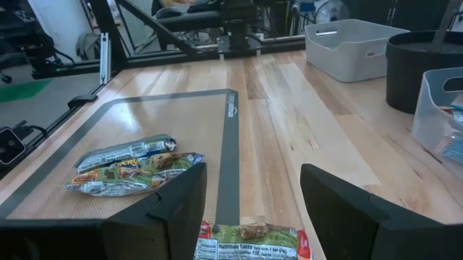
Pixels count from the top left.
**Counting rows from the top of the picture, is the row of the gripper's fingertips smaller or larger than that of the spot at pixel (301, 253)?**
Smaller.

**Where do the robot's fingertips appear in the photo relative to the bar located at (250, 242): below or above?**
Above.

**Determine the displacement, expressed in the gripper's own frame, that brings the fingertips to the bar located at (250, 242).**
Right 0.6 cm / down 10.4 cm / forward 5.8 cm.

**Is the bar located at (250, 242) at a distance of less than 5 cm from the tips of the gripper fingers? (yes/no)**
No.

